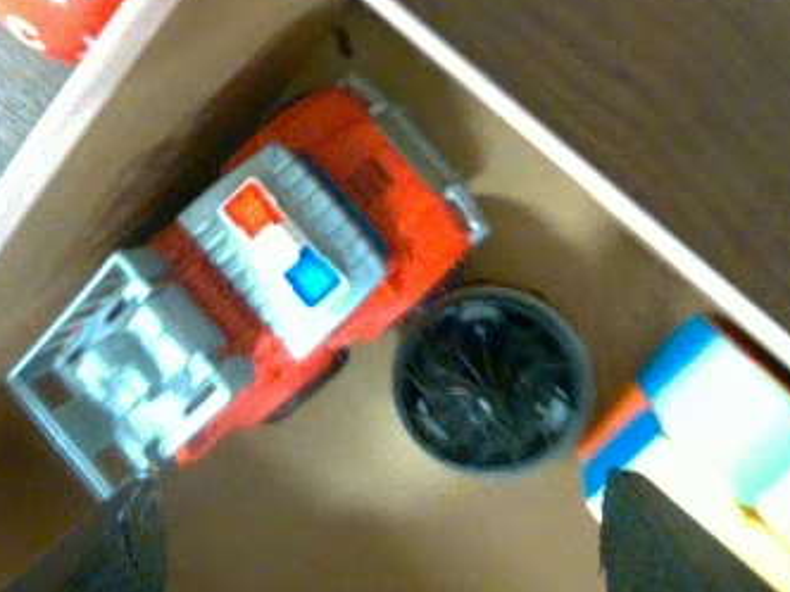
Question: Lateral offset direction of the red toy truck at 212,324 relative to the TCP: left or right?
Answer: left

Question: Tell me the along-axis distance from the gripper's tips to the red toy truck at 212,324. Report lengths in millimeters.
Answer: 70

